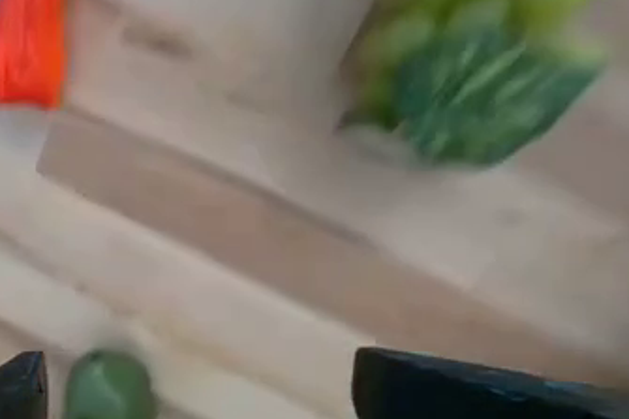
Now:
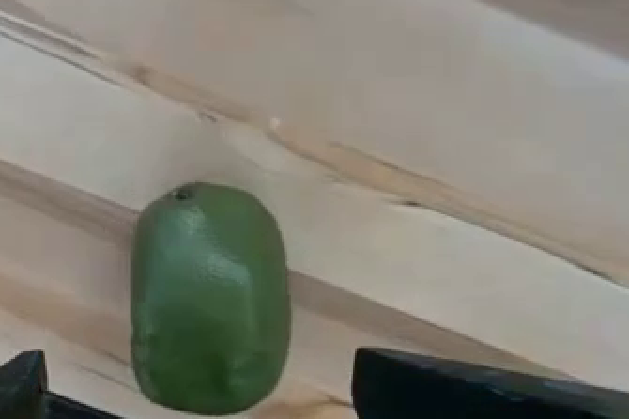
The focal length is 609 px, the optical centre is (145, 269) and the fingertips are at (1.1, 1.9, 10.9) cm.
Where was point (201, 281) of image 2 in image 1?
[99, 400]
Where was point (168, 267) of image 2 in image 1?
[83, 392]
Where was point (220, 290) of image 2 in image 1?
[108, 405]
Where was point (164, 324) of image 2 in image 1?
out of view
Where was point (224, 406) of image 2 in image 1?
out of view
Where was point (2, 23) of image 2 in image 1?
[15, 255]
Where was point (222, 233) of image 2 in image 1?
[111, 377]
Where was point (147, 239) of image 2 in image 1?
[74, 377]
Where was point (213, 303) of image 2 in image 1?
[104, 413]
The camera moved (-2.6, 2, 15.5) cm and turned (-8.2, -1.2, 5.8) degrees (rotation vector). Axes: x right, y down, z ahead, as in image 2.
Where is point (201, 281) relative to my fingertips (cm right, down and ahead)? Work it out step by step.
Same point in image 1: (99, 400)
Lens distortion: small
Without the rotation = (99, 400) rotated by (8.2, 1.2, -5.8) degrees = (121, 314)
Disparity in x = 121 - 201 = -80 px
Pixels from centre = 121 - 145 = -24 px
Depth = (focal length * move right - pixels from centre * move ahead) / disparity = (609 * (-2.6) - (-24) * 15.5) / (-80) = (-1583.4 - (-372)) / (-80) = -1211.4 / (-80) = 15.1 cm
Right of the camera = (x - centre x) * depth / focal length = (201 - 145) * 15.1 / 609 = 1.4 cm
Down from the camera = (y - centre y) * depth / focal length = (281 - 269) * 15.1 / 609 = 0.3 cm
From the fingertips = (right, down, depth) - fingertips = (1.4, 0.3, 15.1) - (1.1, 1.9, 10.9) = (0.3, -1.6, 4.2) cm
Is that point where the fingertips would close? no
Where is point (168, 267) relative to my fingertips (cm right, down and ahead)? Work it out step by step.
Same point in image 1: (83, 392)
Lens distortion: small
Without the rotation = (83, 392) rotated by (8.2, 1.2, -5.8) degrees = (105, 308)
Disparity in x = 105 - 168 = -63 px
Pixels from centre = 105 - 145 = -40 px
Depth = (focal length * move right - pixels from centre * move ahead) / disparity = (609 * (-2.6) - (-40) * 15.5) / (-63) = (-1583.4 - (-620)) / (-63) = -963.4 / (-63) = 15.3 cm
Right of the camera = (x - centre x) * depth / focal length = (168 - 145) * 15.3 / 609 = 0.6 cm
Down from the camera = (y - centre y) * depth / focal length = (267 - 269) * 15.3 / 609 = -0.1 cm
From the fingertips = (right, down, depth) - fingertips = (0.6, -0.1, 15.3) - (1.1, 1.9, 10.9) = (-0.5, -2.0, 4.4) cm
Is that point where the fingertips would close? no
